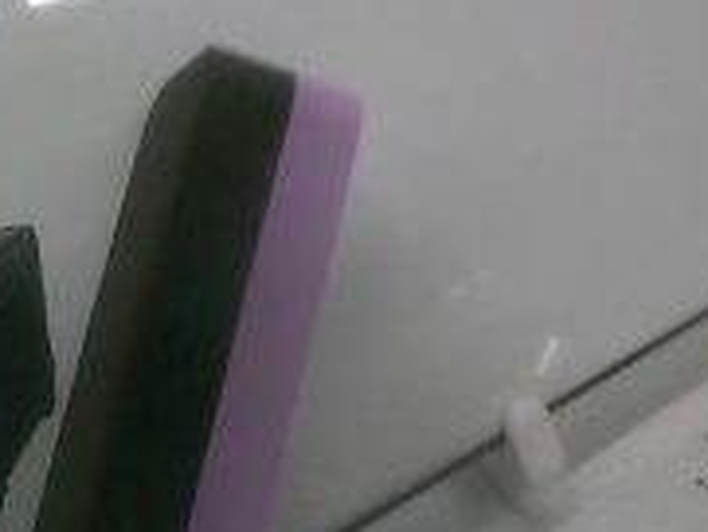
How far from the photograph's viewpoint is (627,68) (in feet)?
0.756

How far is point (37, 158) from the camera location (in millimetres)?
167

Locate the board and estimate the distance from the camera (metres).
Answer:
(549, 103), 0.219 metres

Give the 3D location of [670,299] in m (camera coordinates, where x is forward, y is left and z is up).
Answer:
(0.238, -0.088, -0.009)

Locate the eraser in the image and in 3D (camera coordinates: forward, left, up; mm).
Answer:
(193, 400), at (123, 23, -19)

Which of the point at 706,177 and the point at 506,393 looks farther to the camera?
the point at 706,177

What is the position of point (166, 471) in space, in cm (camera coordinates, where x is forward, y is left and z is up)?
(12.2, 2.7, -2.9)

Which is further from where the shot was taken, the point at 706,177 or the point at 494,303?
the point at 706,177

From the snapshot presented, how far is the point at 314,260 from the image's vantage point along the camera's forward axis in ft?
0.436

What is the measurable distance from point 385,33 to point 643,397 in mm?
136

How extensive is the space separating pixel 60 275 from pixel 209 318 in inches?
2.29

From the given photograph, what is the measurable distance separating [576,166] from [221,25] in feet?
0.328

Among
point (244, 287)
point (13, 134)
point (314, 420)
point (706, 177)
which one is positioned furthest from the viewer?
point (706, 177)

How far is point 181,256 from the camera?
124 mm

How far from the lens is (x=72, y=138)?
0.169 m

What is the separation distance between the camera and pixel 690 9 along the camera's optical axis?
24.1cm

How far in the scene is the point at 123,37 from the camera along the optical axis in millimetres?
173

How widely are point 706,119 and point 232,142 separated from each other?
16.7 cm

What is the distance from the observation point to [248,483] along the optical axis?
4.98 inches
